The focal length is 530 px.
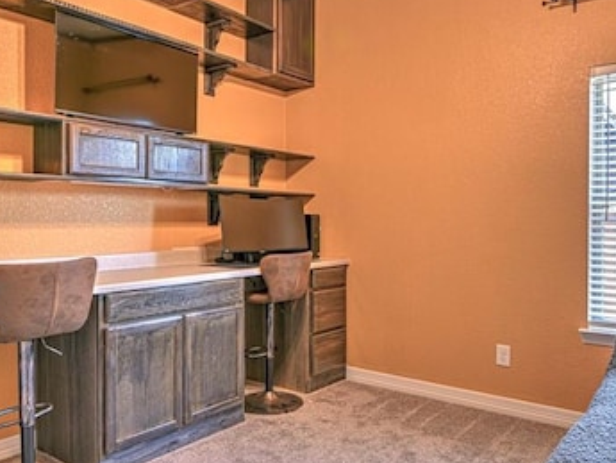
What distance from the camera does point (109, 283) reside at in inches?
98.3

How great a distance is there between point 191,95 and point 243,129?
0.74 m

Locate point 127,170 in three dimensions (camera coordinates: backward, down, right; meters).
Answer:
(-2.88, -0.33, -0.97)

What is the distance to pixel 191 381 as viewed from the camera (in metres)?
2.79

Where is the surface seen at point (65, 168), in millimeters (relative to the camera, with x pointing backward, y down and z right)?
(-2632, -306, -1192)

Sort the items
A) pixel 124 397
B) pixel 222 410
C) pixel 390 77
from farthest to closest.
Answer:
pixel 390 77 > pixel 222 410 > pixel 124 397

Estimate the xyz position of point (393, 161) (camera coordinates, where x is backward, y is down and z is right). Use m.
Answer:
(-3.66, -0.48, 0.60)

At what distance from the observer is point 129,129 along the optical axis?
9.57 ft

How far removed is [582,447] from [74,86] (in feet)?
8.83

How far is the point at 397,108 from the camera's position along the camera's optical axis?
364 cm

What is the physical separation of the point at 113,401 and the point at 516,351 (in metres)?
2.26

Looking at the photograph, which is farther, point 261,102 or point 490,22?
point 261,102

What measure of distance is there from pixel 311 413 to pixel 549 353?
4.75 ft

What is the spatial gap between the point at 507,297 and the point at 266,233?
1.61 m

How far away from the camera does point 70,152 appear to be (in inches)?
104

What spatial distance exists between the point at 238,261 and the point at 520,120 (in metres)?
1.98

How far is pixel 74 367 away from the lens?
2.50 metres

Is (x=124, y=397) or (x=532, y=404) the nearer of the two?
(x=124, y=397)

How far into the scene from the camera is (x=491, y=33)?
323cm

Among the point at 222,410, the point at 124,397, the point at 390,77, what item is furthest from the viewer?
the point at 390,77

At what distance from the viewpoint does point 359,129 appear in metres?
3.83

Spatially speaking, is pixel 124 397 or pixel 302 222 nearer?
pixel 124 397

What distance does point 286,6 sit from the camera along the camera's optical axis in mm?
3855
